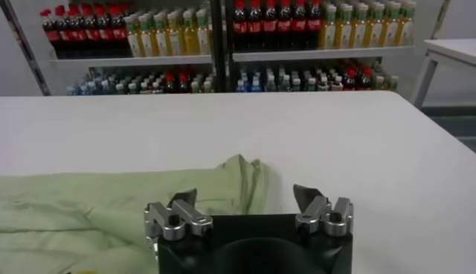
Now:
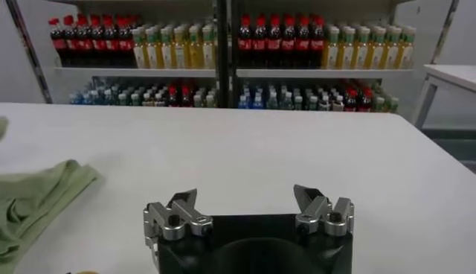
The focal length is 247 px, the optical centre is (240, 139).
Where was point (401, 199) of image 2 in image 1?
[394, 174]
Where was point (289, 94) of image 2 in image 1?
[287, 77]
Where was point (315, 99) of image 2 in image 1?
[314, 81]
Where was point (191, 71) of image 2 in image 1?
[187, 57]
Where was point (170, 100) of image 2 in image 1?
[168, 88]
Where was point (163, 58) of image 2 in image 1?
[158, 45]
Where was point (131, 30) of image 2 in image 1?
[124, 18]
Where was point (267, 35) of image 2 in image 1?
[262, 16]
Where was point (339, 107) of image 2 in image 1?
[338, 88]
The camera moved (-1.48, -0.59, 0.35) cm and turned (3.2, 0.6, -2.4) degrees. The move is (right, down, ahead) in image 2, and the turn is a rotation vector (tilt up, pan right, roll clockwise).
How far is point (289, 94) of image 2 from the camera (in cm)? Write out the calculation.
In image 1: (287, 77)
Lens distortion: small
Corrected for the turn = (287, 77) rotated by (-3.2, -0.6, 2.4) degrees = (286, 94)
Parallax in x = 286 − 289 = -3 px, too small to triangulate
Depth ≈ 132.7 cm
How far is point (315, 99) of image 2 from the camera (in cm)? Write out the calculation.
In image 1: (314, 81)
Lens distortion: small
Corrected for the turn = (314, 81) rotated by (-3.2, -0.6, 2.4) degrees = (312, 99)
Parallax in x = 312 − 315 = -3 px, too small to triangulate
Depth ≈ 132.4 cm
